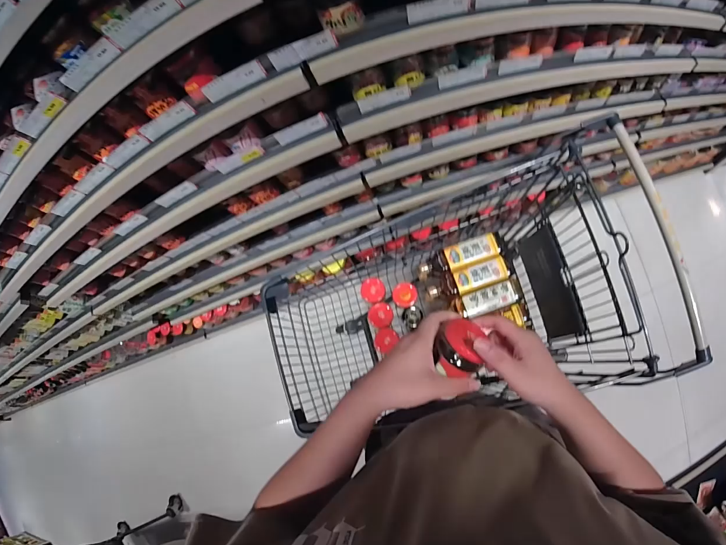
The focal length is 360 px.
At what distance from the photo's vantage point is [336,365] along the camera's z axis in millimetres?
1014

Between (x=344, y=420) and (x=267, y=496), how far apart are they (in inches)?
5.75

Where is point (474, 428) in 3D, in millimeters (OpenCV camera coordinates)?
(127, 181, 376)

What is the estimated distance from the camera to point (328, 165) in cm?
78.0

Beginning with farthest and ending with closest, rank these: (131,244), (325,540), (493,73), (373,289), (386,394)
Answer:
(373,289) → (131,244) → (493,73) → (386,394) → (325,540)

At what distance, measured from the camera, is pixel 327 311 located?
1.044m

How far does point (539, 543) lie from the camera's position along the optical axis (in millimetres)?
179

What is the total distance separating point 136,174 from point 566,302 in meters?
0.896

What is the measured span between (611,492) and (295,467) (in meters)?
0.372

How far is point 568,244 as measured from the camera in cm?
66.7

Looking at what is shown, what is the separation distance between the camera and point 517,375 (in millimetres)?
344

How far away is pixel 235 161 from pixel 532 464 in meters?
0.660

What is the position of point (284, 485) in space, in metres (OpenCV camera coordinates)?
(-0.101, 0.251, 0.372)

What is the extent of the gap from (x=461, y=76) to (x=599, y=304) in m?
0.508

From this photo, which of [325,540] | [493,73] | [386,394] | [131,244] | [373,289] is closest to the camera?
[325,540]

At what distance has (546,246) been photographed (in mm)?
736

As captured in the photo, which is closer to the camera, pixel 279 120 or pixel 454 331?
pixel 454 331

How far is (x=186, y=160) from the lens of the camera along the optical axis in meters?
0.594

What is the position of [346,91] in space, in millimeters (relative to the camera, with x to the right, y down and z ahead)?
(-36, -325, 591)

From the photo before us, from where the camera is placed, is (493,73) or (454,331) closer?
(454,331)

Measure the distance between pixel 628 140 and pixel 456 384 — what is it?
55.4 centimetres

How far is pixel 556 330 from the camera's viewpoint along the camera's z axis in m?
0.765
